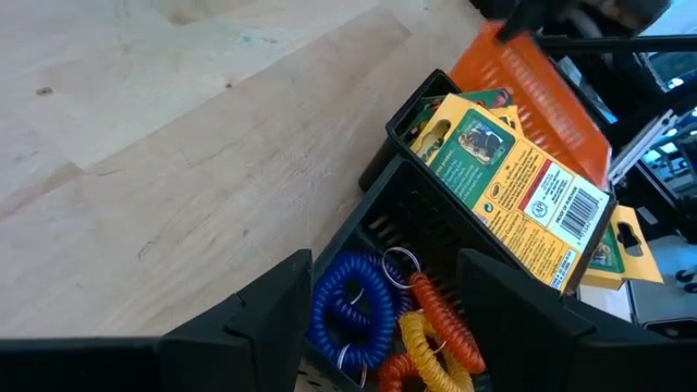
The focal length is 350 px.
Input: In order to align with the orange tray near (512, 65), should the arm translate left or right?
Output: Right
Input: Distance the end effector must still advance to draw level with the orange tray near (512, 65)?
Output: Approximately 0.208m
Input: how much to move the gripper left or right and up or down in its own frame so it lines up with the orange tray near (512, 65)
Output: 0.119m right, then 0.061m up
